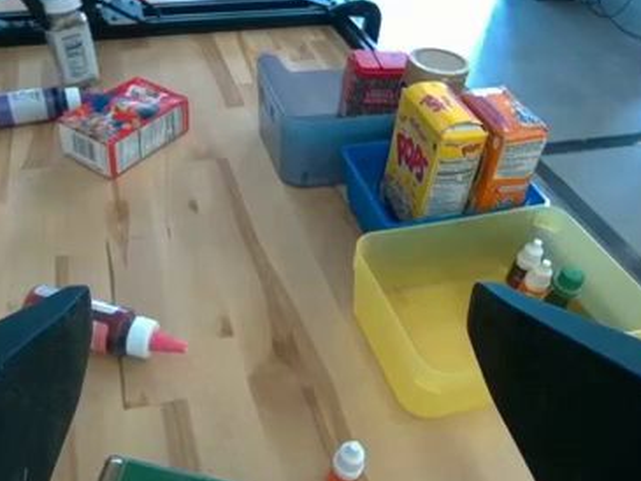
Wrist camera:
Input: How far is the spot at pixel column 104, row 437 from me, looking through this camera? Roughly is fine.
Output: I'd estimate 36 cm.
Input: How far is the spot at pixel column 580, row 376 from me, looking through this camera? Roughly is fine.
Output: I'd estimate 9 cm.
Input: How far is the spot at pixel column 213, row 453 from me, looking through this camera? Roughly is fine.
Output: I'd estimate 36 cm.
